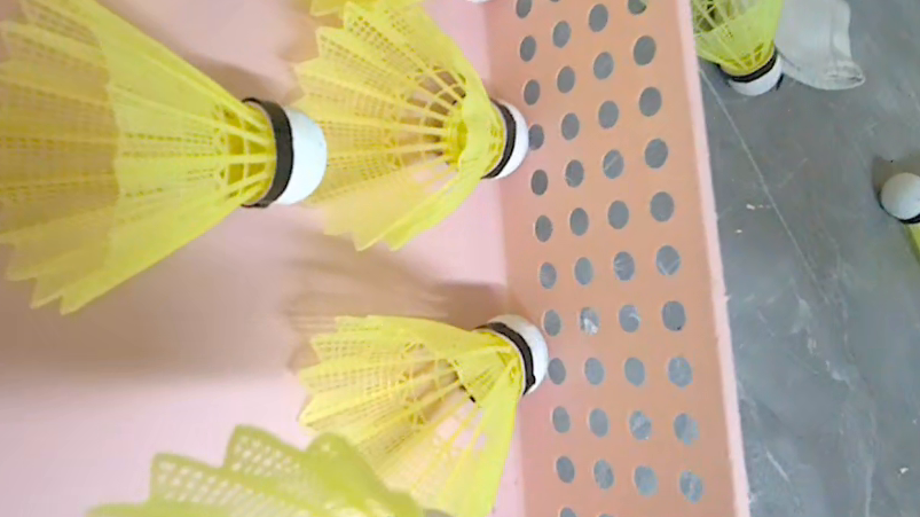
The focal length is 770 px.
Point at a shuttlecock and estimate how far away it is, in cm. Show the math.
Position in the image: (133, 150)
Edge pixels: (53, 301), (183, 61)
Size in the image = √((183 - 53)² + (301 - 61)²) = 273 px
True size ≈ 5.5 cm
Depth = focal length × true size / size in the image = 770 × 5.5 / 273 = 15.5 cm
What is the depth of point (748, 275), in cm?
37.2
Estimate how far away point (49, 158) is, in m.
0.179
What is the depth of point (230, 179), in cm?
18.5
